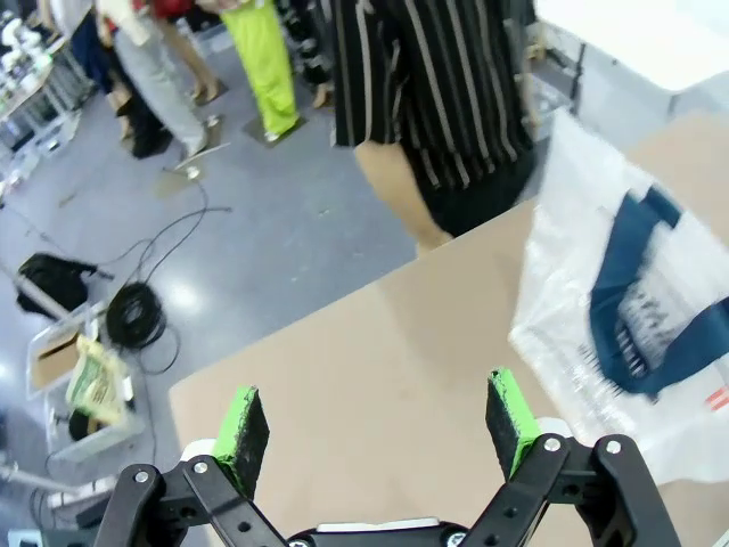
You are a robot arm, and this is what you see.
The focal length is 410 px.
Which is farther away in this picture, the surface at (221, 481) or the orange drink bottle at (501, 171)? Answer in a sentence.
I'd need a view that shows the orange drink bottle, and this one doesn't.
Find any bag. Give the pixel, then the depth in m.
(627, 309), 0.34 m
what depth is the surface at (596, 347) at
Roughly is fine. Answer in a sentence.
The camera is 0.37 m from the surface at (596, 347).
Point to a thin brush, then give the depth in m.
No thin brush in view, so I can't say.
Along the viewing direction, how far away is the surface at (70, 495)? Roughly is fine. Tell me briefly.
Depth: 1.41 m.
